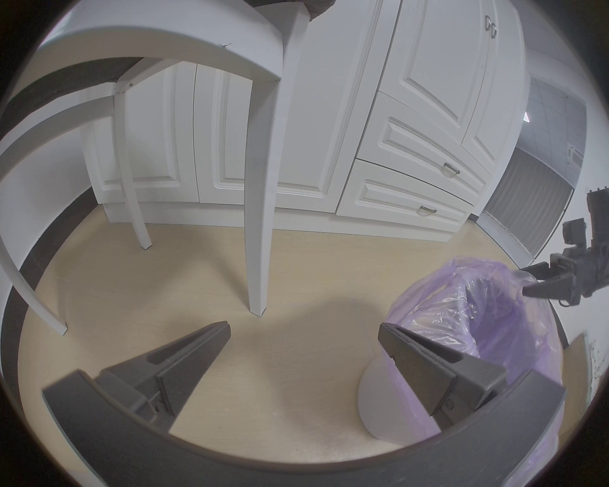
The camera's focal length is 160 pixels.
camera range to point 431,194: 20 in
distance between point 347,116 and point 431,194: 18 in
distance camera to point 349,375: 10 in
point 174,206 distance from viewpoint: 16 in
